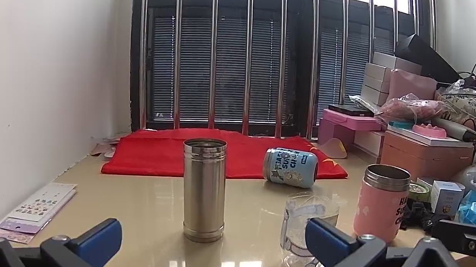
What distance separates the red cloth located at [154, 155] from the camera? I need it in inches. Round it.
roughly 31 in
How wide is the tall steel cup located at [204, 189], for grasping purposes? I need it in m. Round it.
roughly 0.06 m
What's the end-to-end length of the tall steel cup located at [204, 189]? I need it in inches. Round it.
roughly 6 in
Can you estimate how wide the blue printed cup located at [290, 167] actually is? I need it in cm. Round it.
roughly 8 cm
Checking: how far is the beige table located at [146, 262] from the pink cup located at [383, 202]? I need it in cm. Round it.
roughly 35 cm
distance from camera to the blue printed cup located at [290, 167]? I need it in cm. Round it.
roughly 62 cm
